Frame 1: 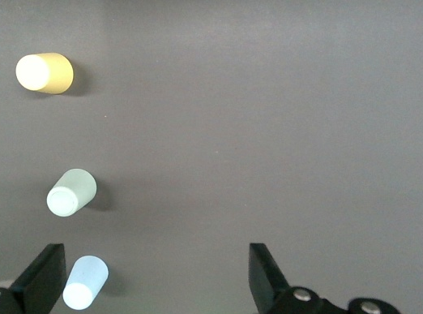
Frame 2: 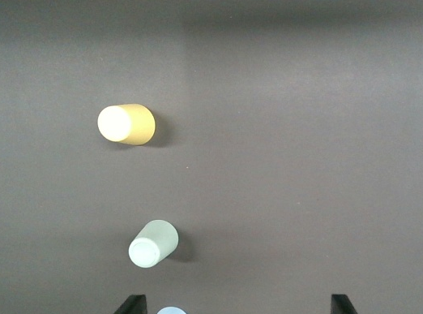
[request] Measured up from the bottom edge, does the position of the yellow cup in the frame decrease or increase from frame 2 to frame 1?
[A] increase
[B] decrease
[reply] [A] increase
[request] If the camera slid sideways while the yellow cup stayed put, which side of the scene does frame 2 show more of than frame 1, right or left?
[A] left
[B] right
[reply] [A] left
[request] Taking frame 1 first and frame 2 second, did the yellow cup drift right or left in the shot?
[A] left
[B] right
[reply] [B] right
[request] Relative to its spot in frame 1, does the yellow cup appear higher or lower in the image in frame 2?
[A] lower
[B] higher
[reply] [A] lower
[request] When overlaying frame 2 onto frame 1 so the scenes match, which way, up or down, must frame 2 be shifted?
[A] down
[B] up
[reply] [B] up
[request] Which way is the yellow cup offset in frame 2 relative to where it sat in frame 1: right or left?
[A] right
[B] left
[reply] [A] right
